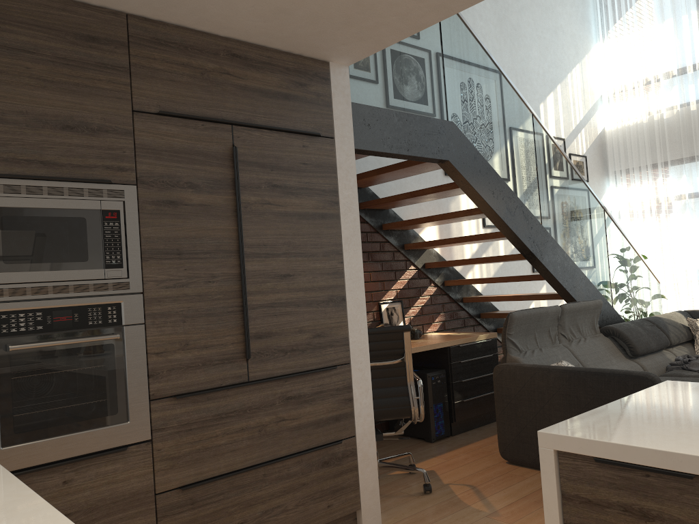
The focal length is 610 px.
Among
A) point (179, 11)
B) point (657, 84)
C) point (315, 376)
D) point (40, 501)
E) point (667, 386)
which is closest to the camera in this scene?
point (40, 501)

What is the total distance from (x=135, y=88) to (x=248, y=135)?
0.53m

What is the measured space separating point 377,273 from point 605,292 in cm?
202

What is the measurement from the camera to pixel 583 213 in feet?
16.9

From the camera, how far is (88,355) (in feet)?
13.3

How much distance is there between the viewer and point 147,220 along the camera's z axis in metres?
2.42

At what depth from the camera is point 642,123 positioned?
298 inches

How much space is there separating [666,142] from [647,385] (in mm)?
5065

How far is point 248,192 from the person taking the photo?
273cm

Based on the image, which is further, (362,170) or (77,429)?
(362,170)

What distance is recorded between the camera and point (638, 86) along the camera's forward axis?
757cm

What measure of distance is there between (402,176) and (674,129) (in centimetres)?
446

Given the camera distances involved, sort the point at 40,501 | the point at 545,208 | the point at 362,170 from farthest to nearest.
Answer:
the point at 362,170
the point at 545,208
the point at 40,501

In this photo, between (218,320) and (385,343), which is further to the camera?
(385,343)

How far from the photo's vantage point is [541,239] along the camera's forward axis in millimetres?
4606

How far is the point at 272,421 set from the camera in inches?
108

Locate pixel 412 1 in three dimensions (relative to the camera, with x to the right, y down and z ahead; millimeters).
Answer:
(262, -1081, 2513)

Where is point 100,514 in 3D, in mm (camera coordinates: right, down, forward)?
(-911, 926, 2217)

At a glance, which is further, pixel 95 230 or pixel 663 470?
pixel 95 230

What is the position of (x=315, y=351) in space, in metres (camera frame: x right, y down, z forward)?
(-0.17, 0.43, 2.92)

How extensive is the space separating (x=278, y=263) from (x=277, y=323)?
27cm

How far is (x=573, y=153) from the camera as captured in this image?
24.3 ft

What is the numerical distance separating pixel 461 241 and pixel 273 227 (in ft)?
7.87
